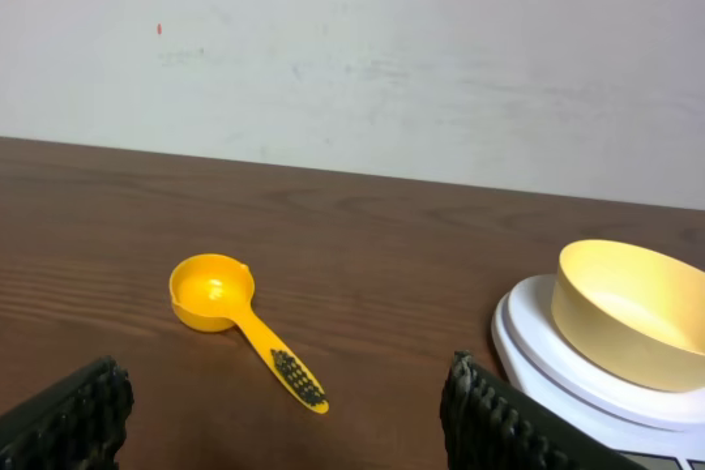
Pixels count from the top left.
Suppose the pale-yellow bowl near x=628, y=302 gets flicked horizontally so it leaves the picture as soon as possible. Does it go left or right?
Right

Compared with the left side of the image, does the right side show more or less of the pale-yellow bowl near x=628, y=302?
More

